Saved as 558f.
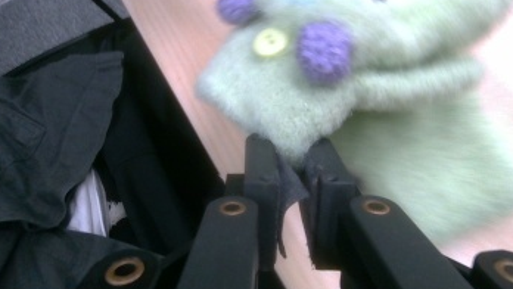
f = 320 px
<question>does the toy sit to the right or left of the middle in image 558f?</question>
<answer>right</answer>
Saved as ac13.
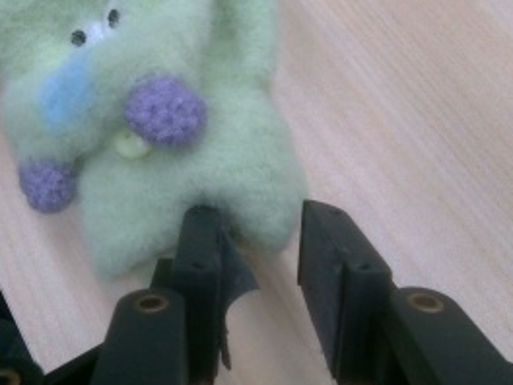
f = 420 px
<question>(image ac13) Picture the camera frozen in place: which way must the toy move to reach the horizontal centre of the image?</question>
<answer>right</answer>
